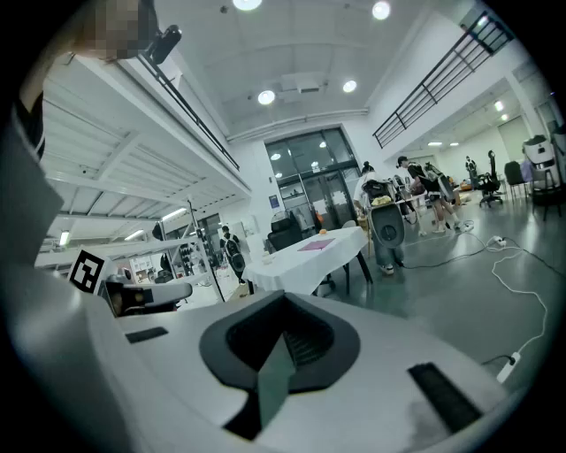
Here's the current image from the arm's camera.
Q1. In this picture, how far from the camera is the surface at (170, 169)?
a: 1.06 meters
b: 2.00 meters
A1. b

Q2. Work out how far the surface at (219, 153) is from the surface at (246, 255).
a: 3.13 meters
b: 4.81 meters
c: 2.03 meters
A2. a

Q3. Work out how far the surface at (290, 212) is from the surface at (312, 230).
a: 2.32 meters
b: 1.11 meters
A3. b

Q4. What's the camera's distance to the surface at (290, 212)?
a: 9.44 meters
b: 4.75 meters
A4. b

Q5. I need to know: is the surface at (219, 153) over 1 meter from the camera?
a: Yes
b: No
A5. a

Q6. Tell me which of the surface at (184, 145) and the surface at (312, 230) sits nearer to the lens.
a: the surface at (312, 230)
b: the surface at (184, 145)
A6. b

